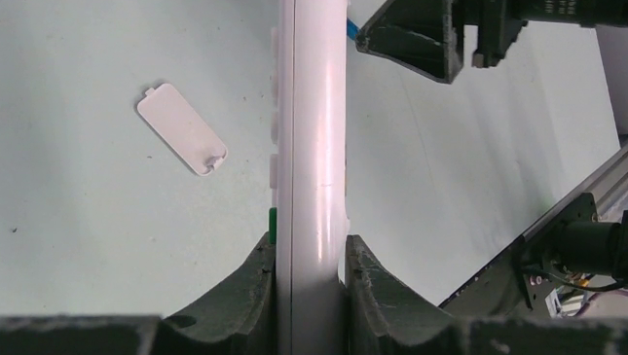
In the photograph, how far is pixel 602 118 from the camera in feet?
2.020

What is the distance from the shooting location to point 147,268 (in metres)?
0.253

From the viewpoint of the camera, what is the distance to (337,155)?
10.7 centimetres

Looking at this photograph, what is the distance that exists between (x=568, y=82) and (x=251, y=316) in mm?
622

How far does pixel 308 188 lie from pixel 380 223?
266mm

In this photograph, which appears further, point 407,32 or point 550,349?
point 407,32

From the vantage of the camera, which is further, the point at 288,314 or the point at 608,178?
the point at 608,178

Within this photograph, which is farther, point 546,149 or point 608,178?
point 608,178

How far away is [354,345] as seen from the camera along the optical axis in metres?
0.095

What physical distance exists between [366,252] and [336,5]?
2.68 inches

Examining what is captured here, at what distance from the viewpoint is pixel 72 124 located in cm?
23.6

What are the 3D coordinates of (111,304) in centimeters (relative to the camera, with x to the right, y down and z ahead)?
(-11.7, 7.4, 24.1)

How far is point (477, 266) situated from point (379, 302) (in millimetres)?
386

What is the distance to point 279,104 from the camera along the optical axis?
10.7 centimetres

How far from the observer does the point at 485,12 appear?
0.217 meters

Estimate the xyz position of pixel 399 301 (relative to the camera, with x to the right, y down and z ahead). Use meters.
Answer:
(0.018, 0.025, 0.085)

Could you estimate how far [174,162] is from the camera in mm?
266
